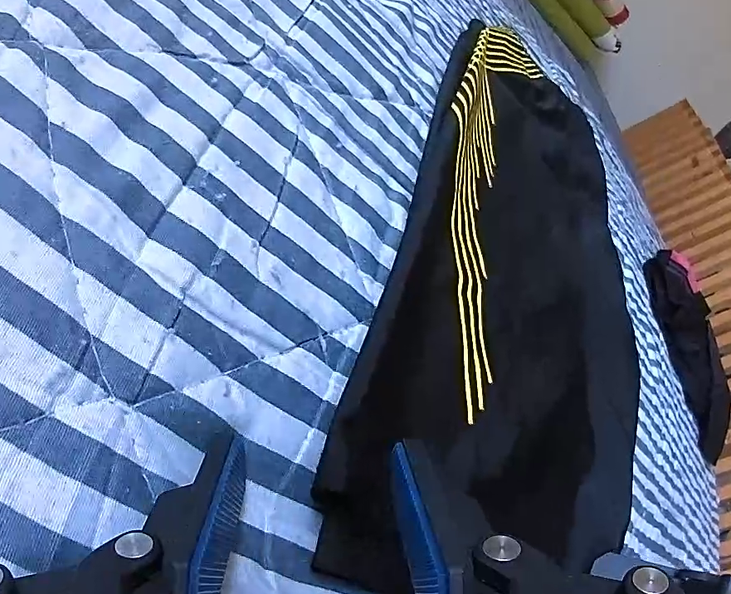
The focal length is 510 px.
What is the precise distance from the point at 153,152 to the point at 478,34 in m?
0.36

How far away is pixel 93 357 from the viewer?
0.10 metres

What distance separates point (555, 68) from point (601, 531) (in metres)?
0.76

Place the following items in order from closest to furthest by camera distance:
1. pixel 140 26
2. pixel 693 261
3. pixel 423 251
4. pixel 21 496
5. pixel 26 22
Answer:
pixel 21 496, pixel 26 22, pixel 140 26, pixel 423 251, pixel 693 261

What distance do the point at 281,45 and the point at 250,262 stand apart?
0.12 m

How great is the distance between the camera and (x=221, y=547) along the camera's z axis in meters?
0.09

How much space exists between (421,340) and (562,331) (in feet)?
0.48

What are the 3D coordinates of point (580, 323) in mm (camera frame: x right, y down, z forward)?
(144, 16, 322)

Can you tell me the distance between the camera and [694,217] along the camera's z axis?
114.3 cm

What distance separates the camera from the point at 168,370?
0.12m

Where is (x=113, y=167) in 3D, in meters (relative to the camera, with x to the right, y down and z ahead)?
(-0.067, -0.036, 0.123)

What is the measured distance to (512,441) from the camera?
21.4 cm

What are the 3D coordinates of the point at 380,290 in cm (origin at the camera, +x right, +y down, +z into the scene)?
(0.6, -0.2, 19.0)

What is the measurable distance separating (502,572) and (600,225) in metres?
0.42

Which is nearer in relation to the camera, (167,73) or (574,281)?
(167,73)

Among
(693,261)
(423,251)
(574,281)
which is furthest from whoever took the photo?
(693,261)

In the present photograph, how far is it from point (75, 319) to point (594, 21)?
5.326 feet

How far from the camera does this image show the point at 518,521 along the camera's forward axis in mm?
197

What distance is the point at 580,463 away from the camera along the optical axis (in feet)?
0.83

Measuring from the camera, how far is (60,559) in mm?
79

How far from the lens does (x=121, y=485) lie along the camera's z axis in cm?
9.6

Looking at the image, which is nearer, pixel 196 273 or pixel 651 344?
pixel 196 273

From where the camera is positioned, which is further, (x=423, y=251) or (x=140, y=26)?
(x=423, y=251)
